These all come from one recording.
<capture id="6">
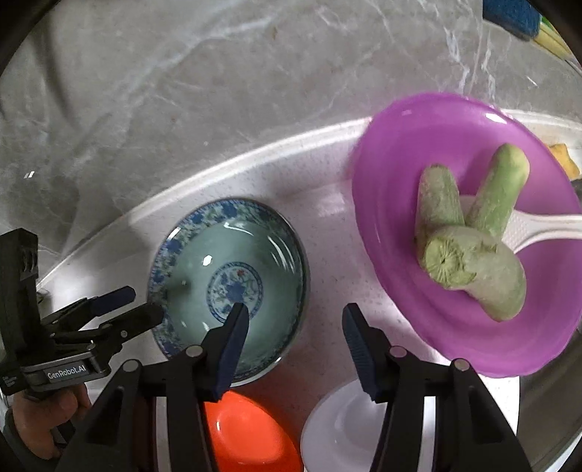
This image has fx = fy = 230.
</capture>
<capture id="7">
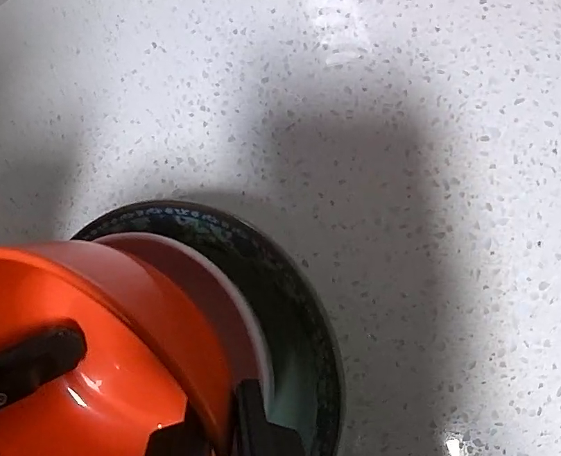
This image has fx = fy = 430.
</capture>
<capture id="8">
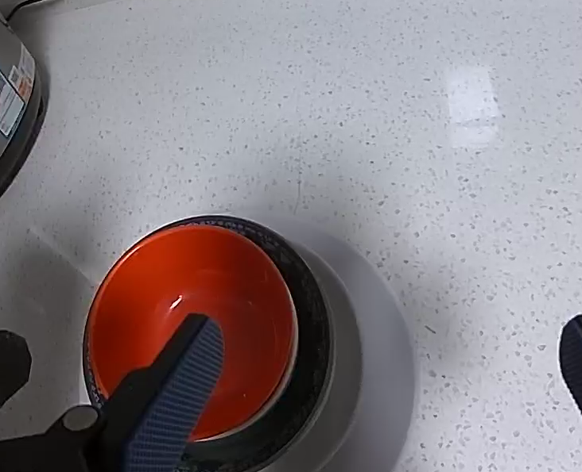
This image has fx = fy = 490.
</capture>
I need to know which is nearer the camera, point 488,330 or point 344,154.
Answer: Point 488,330
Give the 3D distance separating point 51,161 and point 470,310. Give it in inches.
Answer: 14.5 in
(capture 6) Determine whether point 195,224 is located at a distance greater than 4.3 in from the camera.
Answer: Yes
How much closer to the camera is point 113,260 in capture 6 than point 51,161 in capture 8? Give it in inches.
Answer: 4.6 in
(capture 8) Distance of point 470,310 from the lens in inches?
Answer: 10.6 in
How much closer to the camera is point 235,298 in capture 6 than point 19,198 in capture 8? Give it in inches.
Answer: 7.2 in
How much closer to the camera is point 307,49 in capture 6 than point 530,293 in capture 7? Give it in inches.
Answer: 1.7 in
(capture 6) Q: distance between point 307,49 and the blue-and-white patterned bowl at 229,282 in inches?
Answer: 8.4 in
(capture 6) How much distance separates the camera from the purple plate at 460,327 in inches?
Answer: 3.8 in
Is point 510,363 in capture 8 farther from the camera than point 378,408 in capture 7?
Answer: Yes
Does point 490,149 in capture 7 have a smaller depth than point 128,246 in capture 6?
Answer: Yes
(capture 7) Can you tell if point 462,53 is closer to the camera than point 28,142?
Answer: Yes
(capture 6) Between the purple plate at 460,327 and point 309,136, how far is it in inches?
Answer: 7.6 in
